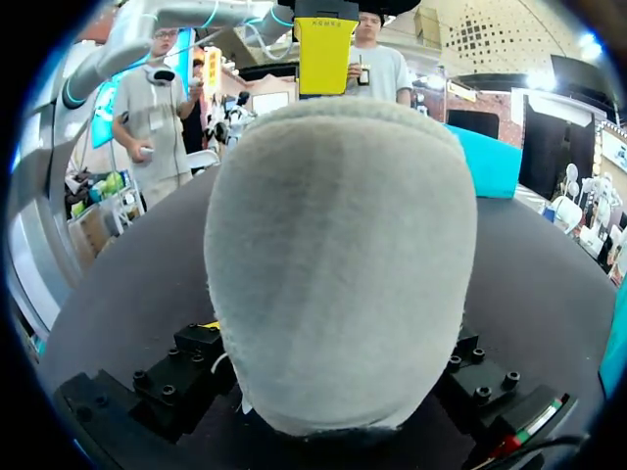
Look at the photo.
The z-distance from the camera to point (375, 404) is 40 millimetres.
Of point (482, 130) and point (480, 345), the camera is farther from point (482, 130).
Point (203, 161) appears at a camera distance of 1610 millimetres.
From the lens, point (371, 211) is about 36 millimetres away.
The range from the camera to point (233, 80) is 3568 millimetres.
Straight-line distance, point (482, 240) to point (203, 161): 2113 millimetres.
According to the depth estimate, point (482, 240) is 215 millimetres from the camera.
